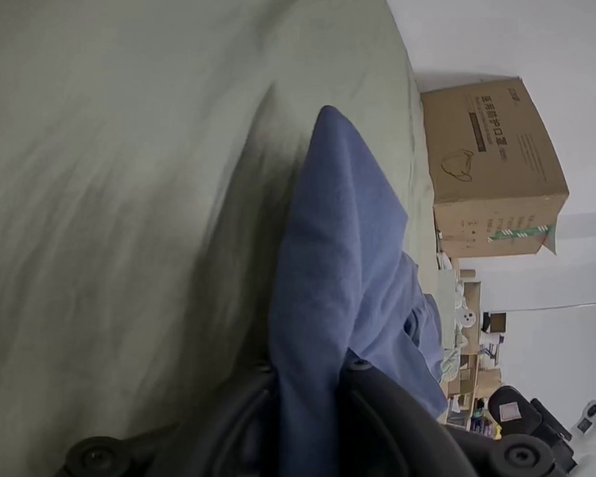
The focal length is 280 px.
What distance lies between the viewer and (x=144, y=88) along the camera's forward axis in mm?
69

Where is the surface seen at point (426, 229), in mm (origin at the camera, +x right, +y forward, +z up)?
(294, 587, 21)

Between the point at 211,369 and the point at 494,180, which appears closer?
the point at 211,369

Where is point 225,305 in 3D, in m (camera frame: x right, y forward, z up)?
(-0.027, 0.097, -0.024)

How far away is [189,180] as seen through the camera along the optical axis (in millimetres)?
86

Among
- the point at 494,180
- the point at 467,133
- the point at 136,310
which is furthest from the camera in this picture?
the point at 467,133

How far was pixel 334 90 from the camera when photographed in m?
0.19

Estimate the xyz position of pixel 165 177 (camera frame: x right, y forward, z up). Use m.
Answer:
(-0.041, 0.078, 0.019)

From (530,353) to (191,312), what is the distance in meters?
3.41

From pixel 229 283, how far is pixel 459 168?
0.98 meters

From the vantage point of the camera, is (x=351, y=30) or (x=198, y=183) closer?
(x=198, y=183)

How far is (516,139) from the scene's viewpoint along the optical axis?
74.7 centimetres

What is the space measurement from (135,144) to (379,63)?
394 millimetres

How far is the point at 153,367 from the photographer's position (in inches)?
2.75

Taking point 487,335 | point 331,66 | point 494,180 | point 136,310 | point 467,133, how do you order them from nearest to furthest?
point 136,310 → point 331,66 → point 494,180 → point 467,133 → point 487,335

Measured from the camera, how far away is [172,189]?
81mm

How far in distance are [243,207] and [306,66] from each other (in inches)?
4.46

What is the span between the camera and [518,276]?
2390mm

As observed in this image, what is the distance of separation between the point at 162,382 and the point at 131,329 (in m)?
0.02

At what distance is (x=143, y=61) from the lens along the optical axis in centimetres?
6.8

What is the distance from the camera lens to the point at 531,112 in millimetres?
738

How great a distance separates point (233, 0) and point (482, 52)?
1203 mm

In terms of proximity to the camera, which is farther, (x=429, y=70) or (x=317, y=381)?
(x=429, y=70)
